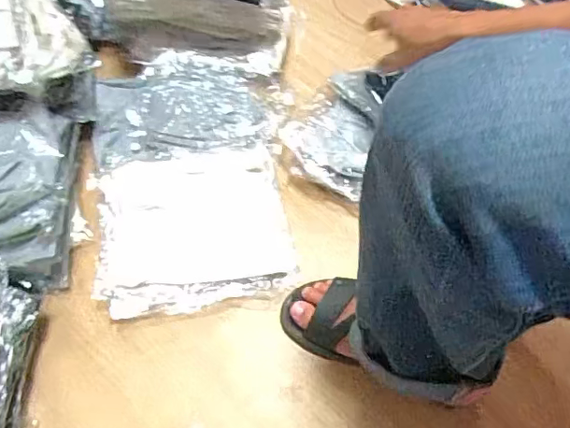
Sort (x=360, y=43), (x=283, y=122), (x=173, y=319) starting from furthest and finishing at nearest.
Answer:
(x=360, y=43), (x=283, y=122), (x=173, y=319)

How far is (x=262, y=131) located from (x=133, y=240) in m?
0.244

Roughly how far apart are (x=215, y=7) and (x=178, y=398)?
1.793 feet

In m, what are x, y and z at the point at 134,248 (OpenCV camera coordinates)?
(-0.198, 0.045, 0.687)

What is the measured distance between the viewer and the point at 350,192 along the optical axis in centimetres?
74.1

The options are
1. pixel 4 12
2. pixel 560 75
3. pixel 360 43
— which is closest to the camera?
pixel 560 75

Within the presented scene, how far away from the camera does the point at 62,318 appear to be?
0.692 metres

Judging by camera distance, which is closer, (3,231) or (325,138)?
(3,231)

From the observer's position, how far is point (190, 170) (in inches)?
29.02

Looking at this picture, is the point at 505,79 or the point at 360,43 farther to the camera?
the point at 360,43

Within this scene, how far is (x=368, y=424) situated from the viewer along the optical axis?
652 millimetres

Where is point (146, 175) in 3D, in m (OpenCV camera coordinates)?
(-0.192, -0.054, 0.723)

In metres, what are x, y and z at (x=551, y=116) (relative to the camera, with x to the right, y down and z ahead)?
(0.120, -0.044, 0.235)

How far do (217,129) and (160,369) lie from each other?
13.60 inches

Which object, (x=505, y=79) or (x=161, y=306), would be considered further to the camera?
(x=161, y=306)

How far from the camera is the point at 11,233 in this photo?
2.033 ft

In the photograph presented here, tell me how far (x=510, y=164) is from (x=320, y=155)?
0.512 meters

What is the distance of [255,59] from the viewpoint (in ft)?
2.748

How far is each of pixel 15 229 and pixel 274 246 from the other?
1.067 ft

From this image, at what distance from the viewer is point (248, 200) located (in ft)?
2.411

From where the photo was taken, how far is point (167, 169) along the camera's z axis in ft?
2.399

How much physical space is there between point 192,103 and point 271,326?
349mm

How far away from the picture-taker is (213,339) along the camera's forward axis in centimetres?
68.5
